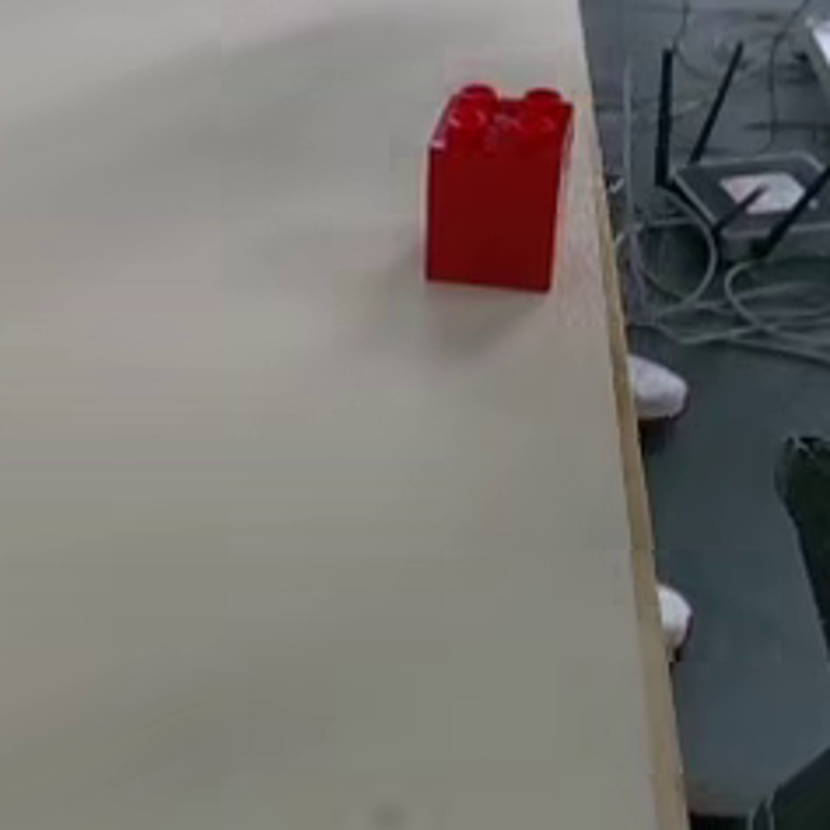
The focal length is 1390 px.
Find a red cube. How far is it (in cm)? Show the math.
Pixel: (495, 145)
Edges: (484, 286), (505, 98)
Apparent size = √((505 − 484)² + (286 − 98)²) = 189 px
Actual size ≈ 4.8 cm
Depth = focal length × actual size ÷ apparent size = 1390 × 4.8 ÷ 189 = 35.3 cm
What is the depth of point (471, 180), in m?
0.338
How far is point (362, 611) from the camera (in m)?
0.257
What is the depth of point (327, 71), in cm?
45.8
